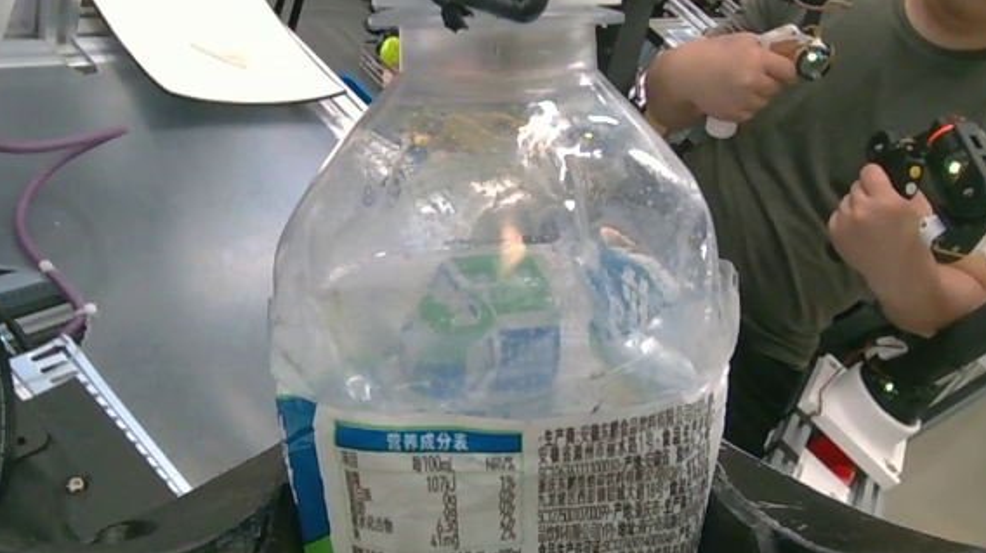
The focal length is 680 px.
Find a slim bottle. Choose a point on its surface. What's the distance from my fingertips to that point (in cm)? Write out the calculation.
Where the fingertips would meet: at (507, 404), depth ≈ 14.9 cm
Slim bottle: at (504, 305), depth ≈ 8.0 cm
Ahead = object depth - fingertip depth = 8.0 - 14.9 = -6.9 cm
Right of the fingertips ≈ 0.0 cm
Down from the fingertips ≈ -2.0 cm
Total distance = √(ahead² + right² + down²) = √((-6.9)² + 0.0² + (-2.0)²) = 7.2 cm
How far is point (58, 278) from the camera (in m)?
0.49
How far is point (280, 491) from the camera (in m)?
0.09
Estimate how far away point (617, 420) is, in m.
0.08
